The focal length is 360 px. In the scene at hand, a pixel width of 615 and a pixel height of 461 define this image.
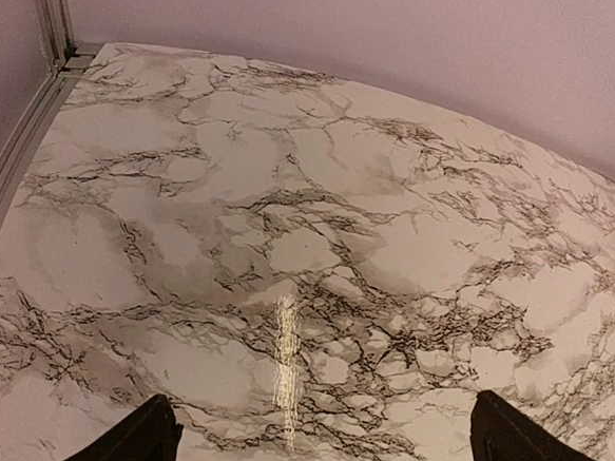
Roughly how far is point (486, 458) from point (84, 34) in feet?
1.784

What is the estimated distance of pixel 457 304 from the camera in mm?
303

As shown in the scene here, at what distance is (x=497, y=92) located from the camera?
0.431 meters

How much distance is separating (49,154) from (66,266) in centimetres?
11.9

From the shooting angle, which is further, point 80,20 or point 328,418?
point 80,20

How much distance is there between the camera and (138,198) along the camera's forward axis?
275mm

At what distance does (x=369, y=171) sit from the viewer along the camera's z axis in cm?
35.1

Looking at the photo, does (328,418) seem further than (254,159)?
No

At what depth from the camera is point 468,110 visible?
0.461 meters

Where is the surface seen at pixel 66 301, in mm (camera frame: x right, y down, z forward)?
(-180, 52, 222)

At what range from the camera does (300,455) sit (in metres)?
0.215

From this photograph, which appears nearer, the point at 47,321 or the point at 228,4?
the point at 47,321

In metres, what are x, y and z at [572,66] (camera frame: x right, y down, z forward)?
(0.371, -0.233, 0.369)

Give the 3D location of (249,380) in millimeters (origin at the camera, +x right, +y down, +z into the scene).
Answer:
(-41, 105, 233)

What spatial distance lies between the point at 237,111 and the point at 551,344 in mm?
416

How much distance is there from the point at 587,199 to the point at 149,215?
62.2cm

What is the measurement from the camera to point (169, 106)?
1.079ft

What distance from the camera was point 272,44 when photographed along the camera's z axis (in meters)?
0.394

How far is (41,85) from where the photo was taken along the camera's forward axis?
0.328 metres

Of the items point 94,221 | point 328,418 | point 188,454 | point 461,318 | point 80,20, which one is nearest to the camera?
point 188,454

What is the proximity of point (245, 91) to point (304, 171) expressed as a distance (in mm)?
121

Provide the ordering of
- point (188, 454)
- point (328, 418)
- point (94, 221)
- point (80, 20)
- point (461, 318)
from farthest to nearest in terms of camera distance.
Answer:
1. point (80, 20)
2. point (461, 318)
3. point (94, 221)
4. point (328, 418)
5. point (188, 454)
